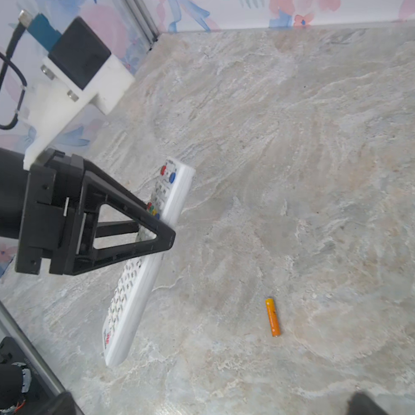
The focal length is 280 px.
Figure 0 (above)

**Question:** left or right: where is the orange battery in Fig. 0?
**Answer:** right

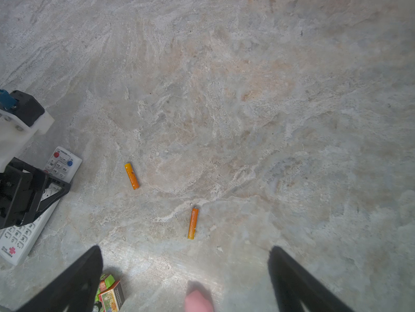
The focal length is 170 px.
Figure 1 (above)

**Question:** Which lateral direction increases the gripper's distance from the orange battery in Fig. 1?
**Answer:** right

